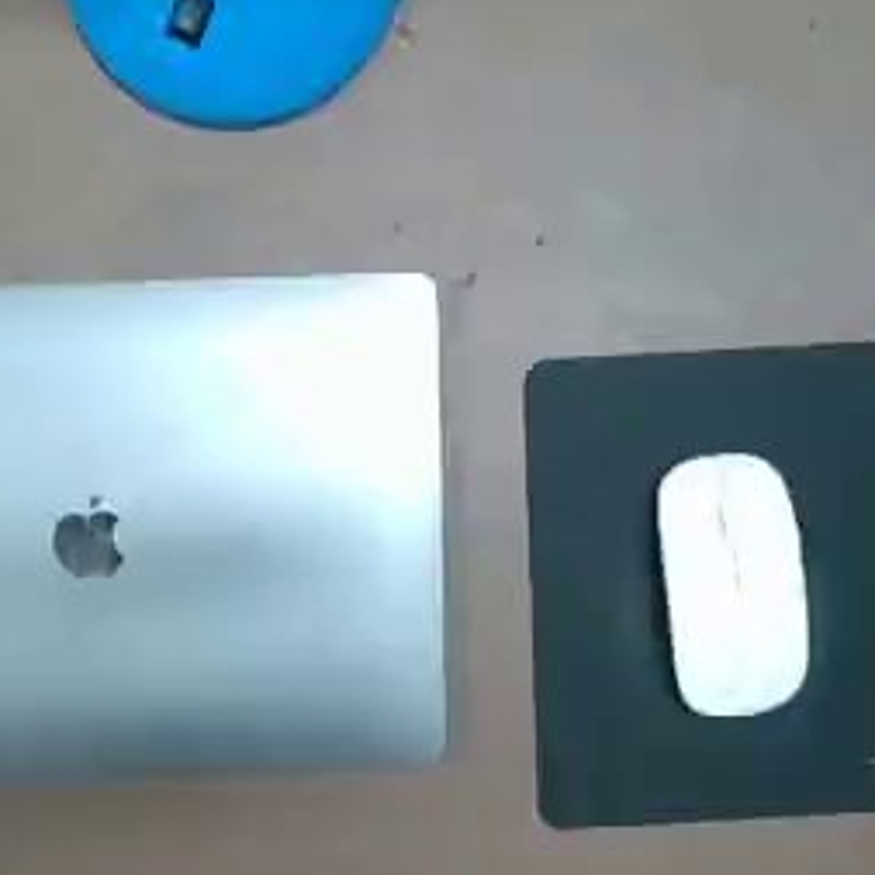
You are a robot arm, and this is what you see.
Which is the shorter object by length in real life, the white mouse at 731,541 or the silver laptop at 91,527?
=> The white mouse
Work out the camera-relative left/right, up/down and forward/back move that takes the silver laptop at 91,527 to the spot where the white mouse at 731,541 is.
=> 26.9 cm to the right, 0.7 cm down and 1.7 cm back
